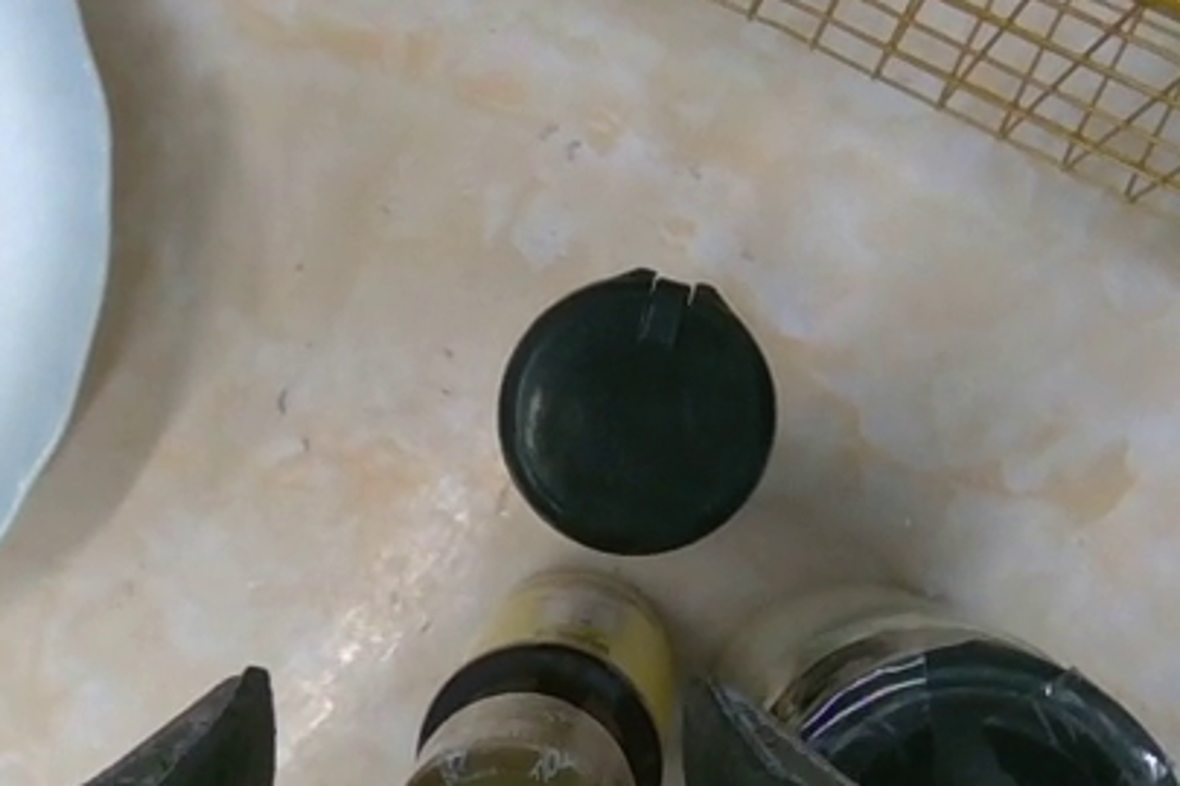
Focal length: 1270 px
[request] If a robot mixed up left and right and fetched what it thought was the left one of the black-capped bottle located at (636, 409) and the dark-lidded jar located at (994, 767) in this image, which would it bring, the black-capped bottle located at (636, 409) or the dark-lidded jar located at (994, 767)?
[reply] the dark-lidded jar
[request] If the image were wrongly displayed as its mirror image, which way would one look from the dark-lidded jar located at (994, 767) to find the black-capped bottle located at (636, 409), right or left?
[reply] right
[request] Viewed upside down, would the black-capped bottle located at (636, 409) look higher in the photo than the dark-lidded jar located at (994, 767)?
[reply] no
